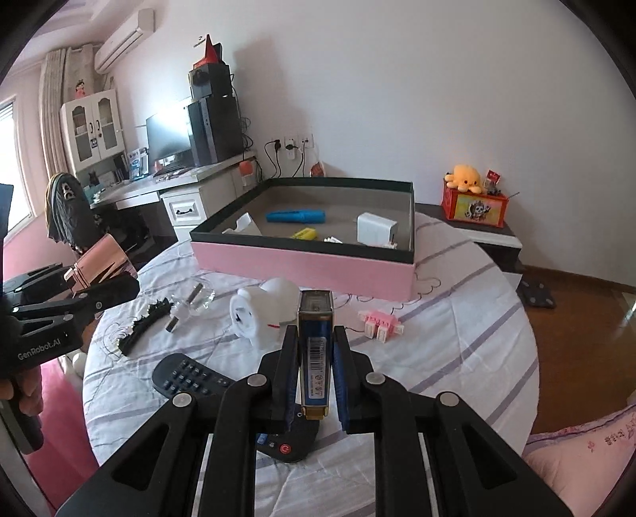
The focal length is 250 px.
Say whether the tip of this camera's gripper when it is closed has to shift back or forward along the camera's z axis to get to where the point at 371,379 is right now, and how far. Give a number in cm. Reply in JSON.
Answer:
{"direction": "back", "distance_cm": 5.7}

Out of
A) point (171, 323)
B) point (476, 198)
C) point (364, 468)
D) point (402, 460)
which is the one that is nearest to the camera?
point (402, 460)

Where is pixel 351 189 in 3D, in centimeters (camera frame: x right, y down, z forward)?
(6.9, -14.9, 42.2)

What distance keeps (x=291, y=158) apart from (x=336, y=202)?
1.031 meters

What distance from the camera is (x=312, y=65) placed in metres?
0.955

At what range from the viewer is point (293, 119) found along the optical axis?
1.178 metres

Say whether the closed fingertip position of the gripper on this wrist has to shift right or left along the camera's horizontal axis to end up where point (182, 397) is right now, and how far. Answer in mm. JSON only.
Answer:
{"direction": "left", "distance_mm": 42}

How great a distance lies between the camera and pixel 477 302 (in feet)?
0.709

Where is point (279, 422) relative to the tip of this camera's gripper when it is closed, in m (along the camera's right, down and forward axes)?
(-0.011, 0.006, -0.069)

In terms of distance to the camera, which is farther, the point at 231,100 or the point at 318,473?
the point at 231,100

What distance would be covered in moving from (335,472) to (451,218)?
120.8 centimetres

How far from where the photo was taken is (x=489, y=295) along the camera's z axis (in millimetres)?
222

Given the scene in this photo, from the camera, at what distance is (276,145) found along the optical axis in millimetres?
1285

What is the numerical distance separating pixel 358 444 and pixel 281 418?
0.349 ft

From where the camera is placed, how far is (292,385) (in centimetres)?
7.8

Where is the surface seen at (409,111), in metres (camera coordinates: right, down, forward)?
(0.486, -0.814, 0.981)

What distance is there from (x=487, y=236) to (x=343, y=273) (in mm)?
1035

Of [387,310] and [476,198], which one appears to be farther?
[476,198]

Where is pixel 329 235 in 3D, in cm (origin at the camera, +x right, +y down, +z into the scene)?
(2.3, -5.3, 35.4)

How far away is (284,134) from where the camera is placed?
124.5cm

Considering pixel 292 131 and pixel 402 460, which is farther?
pixel 292 131

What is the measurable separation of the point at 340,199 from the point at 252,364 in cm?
34.0

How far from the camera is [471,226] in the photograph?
98.8cm

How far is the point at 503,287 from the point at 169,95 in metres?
2.100

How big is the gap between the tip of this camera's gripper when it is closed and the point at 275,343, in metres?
0.087

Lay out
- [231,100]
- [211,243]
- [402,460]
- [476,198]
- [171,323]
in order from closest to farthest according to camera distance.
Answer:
1. [402,460]
2. [171,323]
3. [211,243]
4. [476,198]
5. [231,100]

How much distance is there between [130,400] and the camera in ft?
0.510
